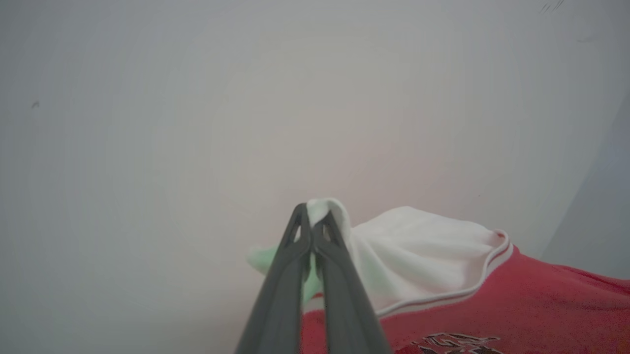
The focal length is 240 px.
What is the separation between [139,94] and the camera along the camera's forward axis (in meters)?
0.252

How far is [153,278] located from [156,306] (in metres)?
0.045

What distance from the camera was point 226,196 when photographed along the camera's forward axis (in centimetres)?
29.3

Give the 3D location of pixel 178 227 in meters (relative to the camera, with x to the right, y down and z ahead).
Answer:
(-0.162, 0.072, 0.284)

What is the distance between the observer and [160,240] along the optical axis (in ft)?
0.928

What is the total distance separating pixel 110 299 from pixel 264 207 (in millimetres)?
227

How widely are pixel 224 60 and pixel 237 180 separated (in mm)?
140

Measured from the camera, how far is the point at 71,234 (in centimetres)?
26.2

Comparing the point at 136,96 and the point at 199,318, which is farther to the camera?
the point at 199,318

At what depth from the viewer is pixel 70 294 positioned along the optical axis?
0.280m

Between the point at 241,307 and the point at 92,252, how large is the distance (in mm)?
195

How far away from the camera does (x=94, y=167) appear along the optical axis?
251 mm

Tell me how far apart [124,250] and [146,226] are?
0.143 feet

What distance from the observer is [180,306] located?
12.23 inches

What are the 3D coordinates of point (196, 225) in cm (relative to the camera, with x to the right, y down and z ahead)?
(-14.3, 7.0, 28.8)

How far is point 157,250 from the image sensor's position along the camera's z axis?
0.286 metres

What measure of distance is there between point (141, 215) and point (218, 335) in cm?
20.6

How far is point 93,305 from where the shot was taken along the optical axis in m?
0.289

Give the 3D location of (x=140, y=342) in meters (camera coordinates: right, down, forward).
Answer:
(-0.241, 0.242, 0.315)
